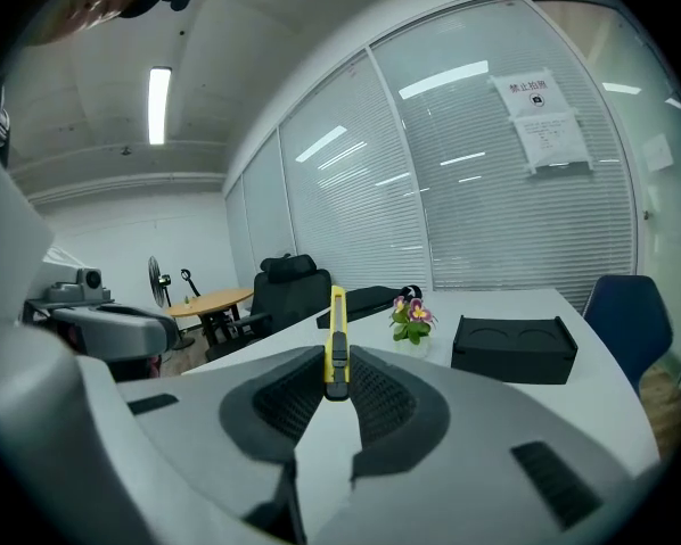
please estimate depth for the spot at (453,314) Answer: 0.54 meters.
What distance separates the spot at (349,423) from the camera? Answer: 0.24 meters.
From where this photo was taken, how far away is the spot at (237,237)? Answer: 2.58 meters.
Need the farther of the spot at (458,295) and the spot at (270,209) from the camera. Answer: The spot at (270,209).
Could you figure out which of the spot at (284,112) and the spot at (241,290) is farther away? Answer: The spot at (241,290).
